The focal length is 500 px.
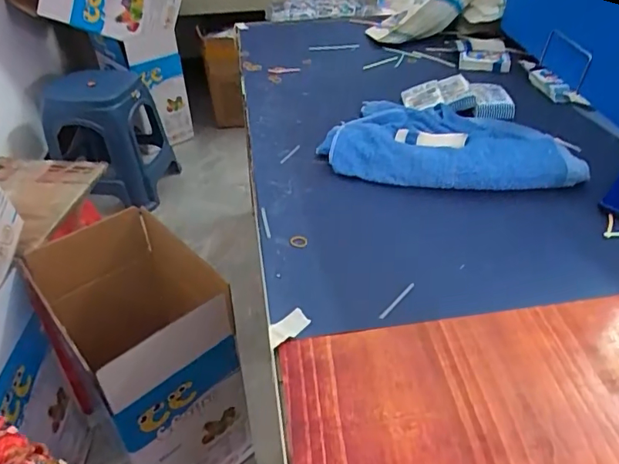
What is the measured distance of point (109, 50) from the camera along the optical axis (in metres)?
2.111

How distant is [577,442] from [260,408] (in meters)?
0.849

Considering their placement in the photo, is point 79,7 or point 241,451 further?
point 79,7

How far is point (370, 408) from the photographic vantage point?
1.437 ft

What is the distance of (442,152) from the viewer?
27.26 inches

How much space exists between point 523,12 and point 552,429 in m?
0.739

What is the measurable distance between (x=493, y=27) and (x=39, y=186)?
1050 mm

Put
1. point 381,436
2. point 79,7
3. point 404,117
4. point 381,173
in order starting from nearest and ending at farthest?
1. point 381,436
2. point 381,173
3. point 404,117
4. point 79,7

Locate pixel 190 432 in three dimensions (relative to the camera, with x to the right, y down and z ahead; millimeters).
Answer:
(-199, 334, 836)

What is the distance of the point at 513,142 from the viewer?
2.286 ft

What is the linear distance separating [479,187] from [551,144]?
129mm

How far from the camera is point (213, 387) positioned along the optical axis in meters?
0.836

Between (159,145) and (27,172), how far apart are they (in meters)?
0.924

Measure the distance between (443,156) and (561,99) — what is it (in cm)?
35.1

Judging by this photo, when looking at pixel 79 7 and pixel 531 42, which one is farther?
pixel 79 7

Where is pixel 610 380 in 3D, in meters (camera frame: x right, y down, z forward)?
(0.276, 0.136, 0.448)

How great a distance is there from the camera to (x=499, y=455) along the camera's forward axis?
0.399m

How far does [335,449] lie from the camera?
16.21 inches

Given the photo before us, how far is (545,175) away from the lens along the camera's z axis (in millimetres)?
645

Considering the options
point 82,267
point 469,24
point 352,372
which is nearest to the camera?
point 352,372

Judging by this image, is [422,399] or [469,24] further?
[469,24]

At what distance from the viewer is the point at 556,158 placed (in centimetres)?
67.4

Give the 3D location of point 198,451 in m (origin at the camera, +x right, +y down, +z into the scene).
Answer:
(-0.195, 0.386, 0.881)
